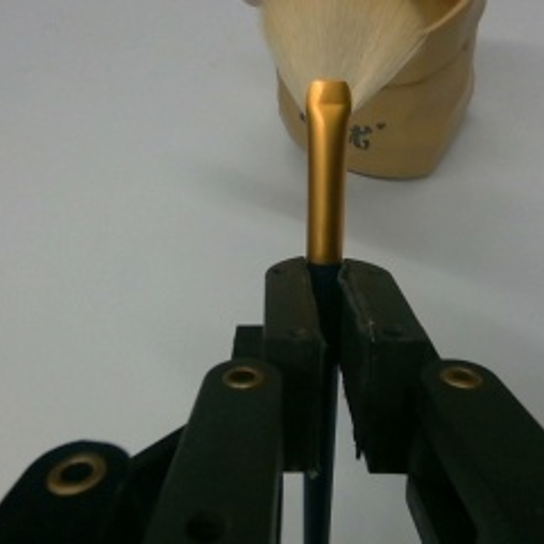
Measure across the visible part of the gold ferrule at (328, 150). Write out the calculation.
Real span ≈ 3.1 cm
Edges: (328, 80), (328, 264)
Apparent span = 264 - 80 = 184 px
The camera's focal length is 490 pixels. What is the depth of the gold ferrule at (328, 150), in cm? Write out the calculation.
Distance = focal length · real span / apparent span = 490 · 3.1 / 184 = 8.3 cm
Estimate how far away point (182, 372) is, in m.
0.203
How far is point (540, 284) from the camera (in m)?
0.183
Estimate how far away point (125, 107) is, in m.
0.289
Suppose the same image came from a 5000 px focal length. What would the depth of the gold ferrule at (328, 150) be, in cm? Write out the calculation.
Distance = focal length · real span / apparent span = 5000 · 3.1 / 184 = 84.2 cm
